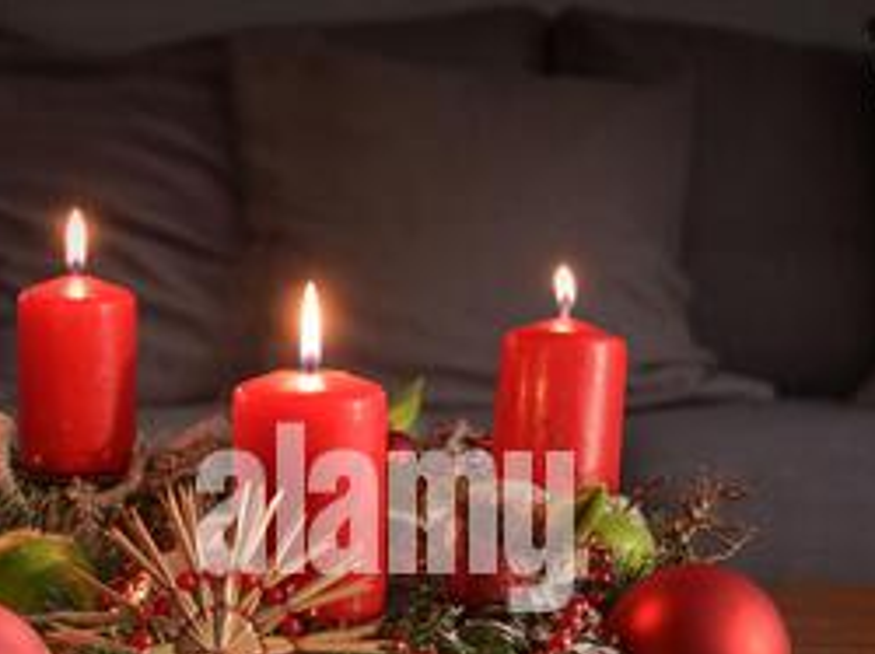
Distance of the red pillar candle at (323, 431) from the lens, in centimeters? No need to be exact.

Around 98 centimeters

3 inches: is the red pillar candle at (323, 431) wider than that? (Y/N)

N

